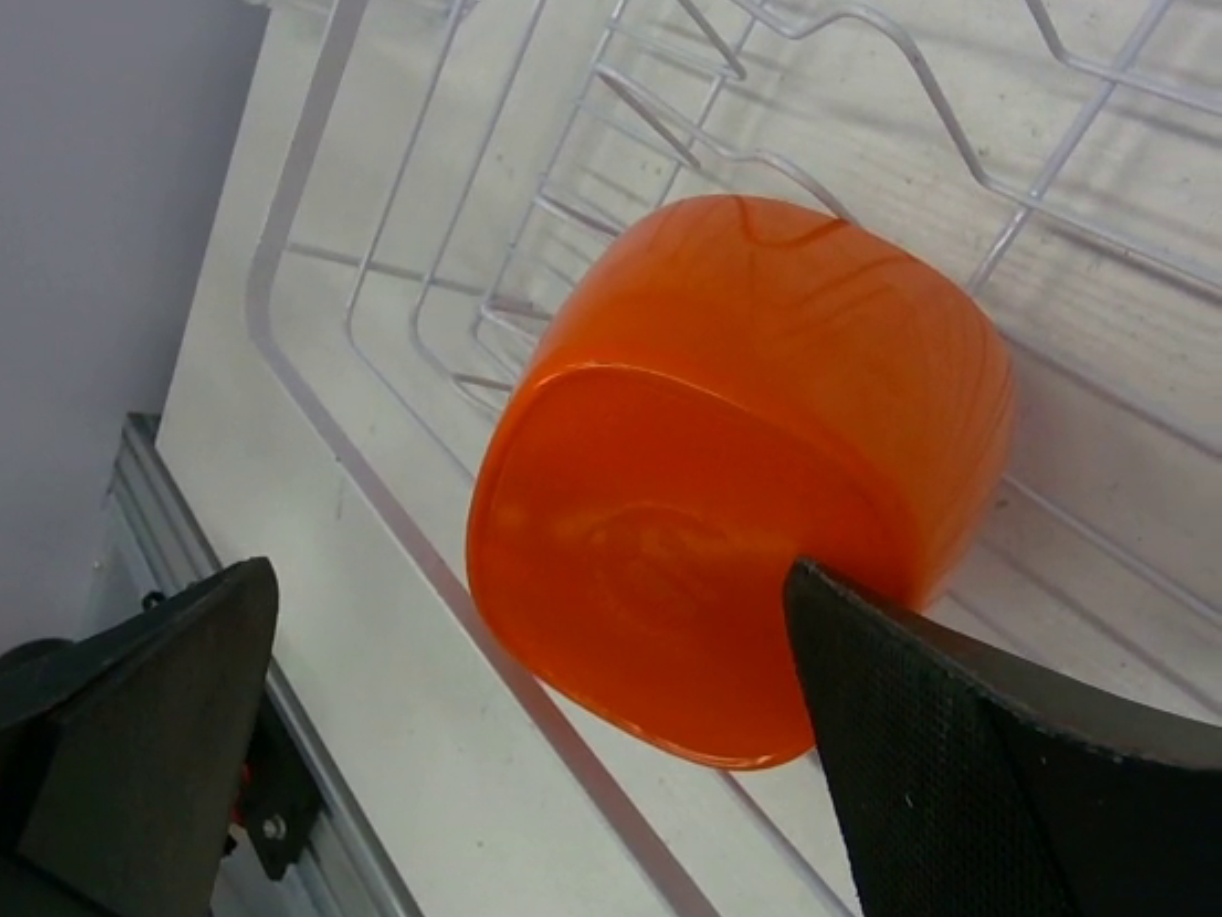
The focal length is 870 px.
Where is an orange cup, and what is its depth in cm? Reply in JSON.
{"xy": [759, 392], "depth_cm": 13.8}
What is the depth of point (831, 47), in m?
0.273
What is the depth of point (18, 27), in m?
0.531
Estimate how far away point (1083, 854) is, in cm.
6.9
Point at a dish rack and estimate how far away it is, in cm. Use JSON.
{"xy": [984, 85], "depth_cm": 23.8}
